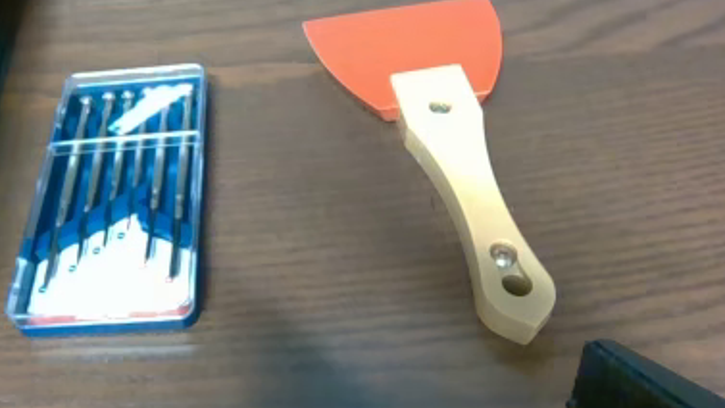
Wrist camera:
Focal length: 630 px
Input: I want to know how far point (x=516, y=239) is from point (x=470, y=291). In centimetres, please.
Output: approximately 2.7 cm
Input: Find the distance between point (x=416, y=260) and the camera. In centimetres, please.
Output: approximately 25.3 cm
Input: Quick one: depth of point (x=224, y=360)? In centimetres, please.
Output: approximately 22.5 cm
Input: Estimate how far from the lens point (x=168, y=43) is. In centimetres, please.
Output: approximately 32.9 cm
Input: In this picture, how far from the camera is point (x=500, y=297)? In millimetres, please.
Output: approximately 224 mm
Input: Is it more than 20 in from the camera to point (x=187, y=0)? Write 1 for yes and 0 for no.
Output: 0
